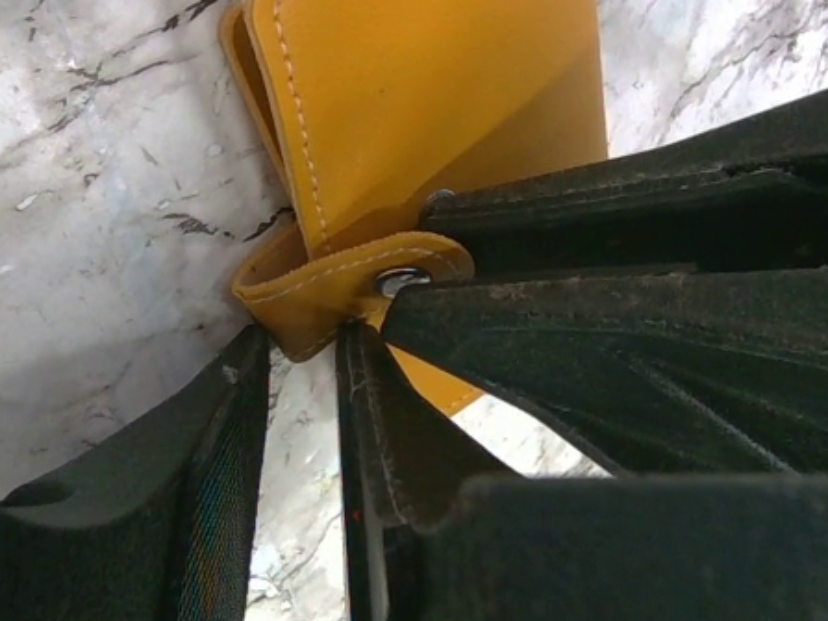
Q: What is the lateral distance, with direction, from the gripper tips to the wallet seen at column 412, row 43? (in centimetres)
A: right: 1.9
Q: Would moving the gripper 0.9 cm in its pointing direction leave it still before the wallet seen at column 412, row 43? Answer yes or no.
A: yes
